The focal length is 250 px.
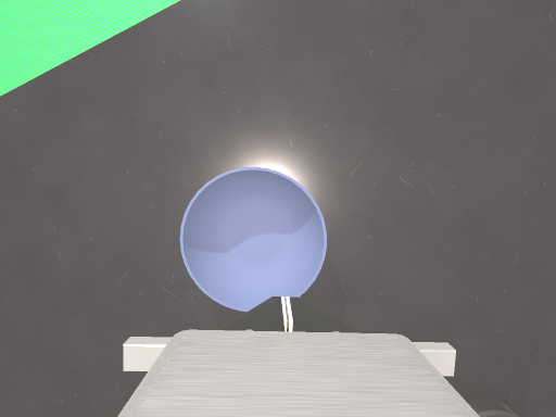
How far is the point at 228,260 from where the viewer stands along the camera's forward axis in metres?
0.297

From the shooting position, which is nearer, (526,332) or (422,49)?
(422,49)

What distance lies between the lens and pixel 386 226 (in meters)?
0.296

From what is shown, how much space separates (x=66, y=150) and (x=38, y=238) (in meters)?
0.114

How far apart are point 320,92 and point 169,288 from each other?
0.295m

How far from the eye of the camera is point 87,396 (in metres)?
0.321

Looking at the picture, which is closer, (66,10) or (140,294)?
(140,294)

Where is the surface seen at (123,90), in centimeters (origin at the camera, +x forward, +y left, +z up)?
(29.0, 18.0, 13.7)

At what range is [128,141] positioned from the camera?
11.60 inches

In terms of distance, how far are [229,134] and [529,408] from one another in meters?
0.498

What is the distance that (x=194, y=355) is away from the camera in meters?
0.080

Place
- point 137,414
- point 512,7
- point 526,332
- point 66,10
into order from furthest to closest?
1. point 66,10
2. point 526,332
3. point 512,7
4. point 137,414

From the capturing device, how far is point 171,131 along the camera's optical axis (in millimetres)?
293

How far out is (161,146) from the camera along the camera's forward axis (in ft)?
0.966

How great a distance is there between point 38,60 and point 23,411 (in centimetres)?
124.9

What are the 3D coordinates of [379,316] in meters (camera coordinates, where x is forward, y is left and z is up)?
(0.305, -0.124, -0.132)

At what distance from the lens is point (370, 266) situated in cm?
30.0
